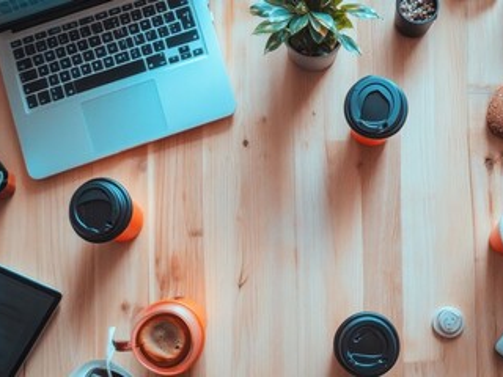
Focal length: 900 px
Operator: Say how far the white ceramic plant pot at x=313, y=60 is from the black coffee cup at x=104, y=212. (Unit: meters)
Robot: 0.35 m
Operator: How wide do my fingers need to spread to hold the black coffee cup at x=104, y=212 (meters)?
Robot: 0.08 m
